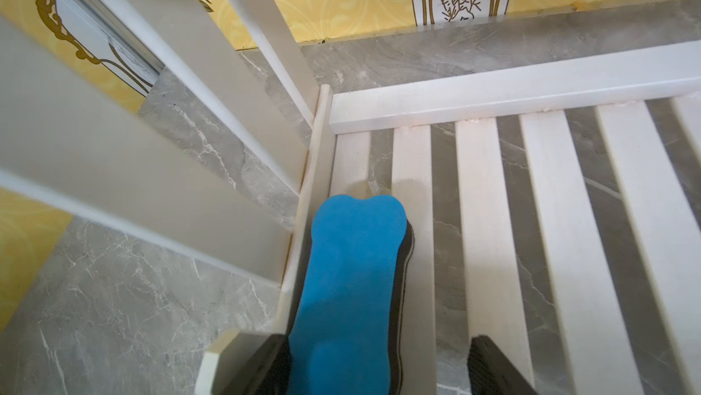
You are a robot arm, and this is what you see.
1. side-to-side offset of the blue eraser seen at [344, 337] from fingertips
A rough figure will do. Spell it out.
left: one centimetre
